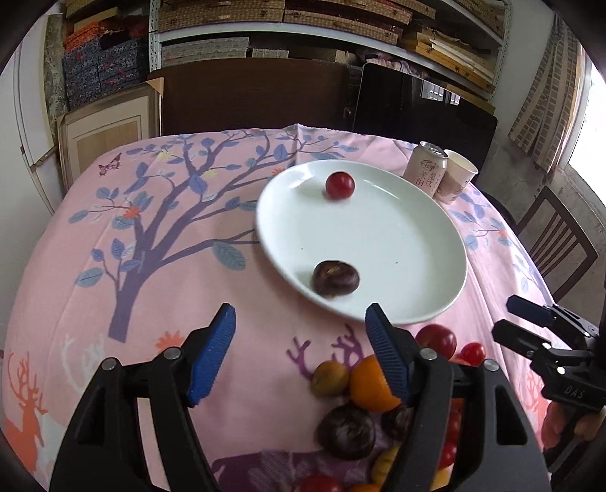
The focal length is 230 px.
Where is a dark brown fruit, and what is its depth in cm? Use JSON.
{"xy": [333, 277], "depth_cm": 19.8}
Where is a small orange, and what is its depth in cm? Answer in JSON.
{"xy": [369, 390], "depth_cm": 13.1}
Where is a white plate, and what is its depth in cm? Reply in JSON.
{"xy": [405, 248], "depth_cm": 26.5}
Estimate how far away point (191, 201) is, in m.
0.280
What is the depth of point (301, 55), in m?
0.833
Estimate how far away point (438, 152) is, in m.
0.310
